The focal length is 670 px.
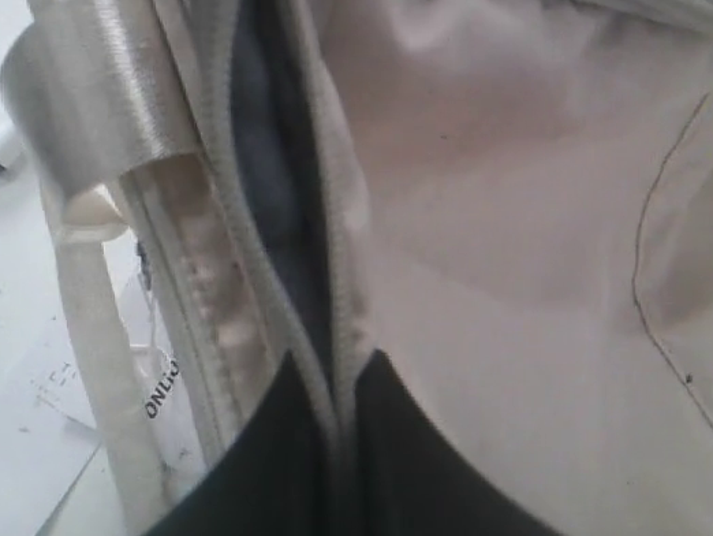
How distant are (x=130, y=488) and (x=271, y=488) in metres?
0.212

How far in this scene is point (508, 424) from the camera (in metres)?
0.266

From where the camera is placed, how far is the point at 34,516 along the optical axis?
10.53 inches

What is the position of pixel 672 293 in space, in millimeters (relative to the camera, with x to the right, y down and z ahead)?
(133, 10, 294)

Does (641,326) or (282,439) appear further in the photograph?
(641,326)

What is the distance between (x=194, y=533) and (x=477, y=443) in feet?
0.677

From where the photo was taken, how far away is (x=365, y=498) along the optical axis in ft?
0.268

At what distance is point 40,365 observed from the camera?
0.277 meters

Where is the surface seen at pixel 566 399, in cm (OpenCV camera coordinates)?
(8.2, 5.2, 27.5)

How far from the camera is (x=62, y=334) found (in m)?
0.279

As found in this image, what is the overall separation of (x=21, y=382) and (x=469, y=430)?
0.181 metres

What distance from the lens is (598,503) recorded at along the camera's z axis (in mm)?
275

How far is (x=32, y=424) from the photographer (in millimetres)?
273

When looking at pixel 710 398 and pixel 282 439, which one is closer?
pixel 282 439

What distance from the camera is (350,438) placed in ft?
0.299

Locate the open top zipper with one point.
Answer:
[279, 200]

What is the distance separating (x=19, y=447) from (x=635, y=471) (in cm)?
24.6

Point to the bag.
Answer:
[504, 200]
